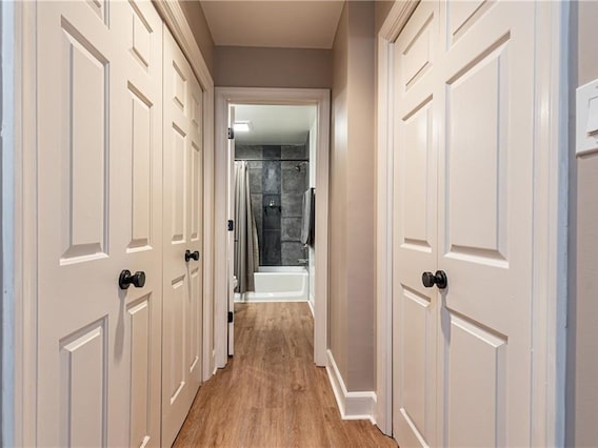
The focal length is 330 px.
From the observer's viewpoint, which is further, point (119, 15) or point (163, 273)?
point (163, 273)

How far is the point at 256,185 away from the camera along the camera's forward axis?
566 centimetres

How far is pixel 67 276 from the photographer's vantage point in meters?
0.73

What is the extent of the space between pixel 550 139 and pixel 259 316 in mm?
3557

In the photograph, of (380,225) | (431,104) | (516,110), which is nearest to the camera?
(516,110)

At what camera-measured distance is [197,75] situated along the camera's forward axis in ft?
6.60

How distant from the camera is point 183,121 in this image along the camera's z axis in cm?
173

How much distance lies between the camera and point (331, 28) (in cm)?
222

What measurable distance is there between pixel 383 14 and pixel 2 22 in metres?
1.58

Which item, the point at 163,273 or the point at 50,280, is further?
the point at 163,273

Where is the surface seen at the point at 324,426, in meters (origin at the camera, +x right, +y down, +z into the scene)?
(0.13, 1.04, 1.71)

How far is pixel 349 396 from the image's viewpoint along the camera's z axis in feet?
5.85

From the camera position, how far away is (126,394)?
106 centimetres

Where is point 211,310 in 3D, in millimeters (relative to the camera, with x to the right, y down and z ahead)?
(-607, 597, 2278)

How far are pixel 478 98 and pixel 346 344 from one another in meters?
1.35

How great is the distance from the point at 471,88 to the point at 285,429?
1690 mm

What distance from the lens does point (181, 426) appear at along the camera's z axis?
167 centimetres

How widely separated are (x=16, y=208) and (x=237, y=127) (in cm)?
423

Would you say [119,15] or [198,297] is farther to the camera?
[198,297]

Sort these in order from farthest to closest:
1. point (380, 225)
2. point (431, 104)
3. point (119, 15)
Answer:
point (380, 225) → point (431, 104) → point (119, 15)

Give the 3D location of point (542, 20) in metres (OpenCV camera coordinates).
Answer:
(0.49, -0.41, 0.68)

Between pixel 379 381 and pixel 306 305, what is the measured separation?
2.70 m

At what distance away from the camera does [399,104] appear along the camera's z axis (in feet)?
5.05
